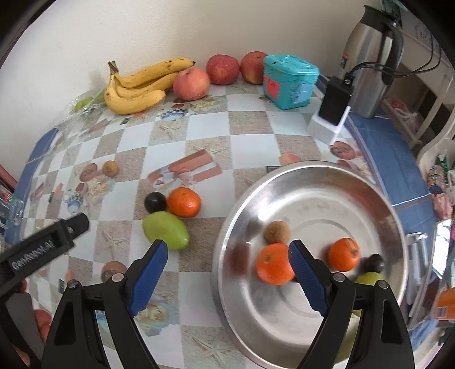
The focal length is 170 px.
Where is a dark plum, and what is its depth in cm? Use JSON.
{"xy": [155, 201], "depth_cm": 18.5}
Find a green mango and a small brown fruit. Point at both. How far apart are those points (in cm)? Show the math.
Green mango: pixel (165, 230), depth ~ 15.8 cm
Small brown fruit: pixel (277, 231), depth ~ 16.1 cm
Offset in the image plane ~ 10.7 cm
Depth offset = 16.1 - 15.8 = 0.3 cm
Straight-line distance = sqrt(offset in the image plane**2 + depth offset**2) = sqrt(10.7**2 + 0.3**2) = 10.7 cm
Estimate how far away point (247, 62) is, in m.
0.280
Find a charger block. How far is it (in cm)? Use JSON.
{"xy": [332, 104], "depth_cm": 18.7}
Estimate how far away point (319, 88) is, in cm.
31.1
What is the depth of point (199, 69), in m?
0.260
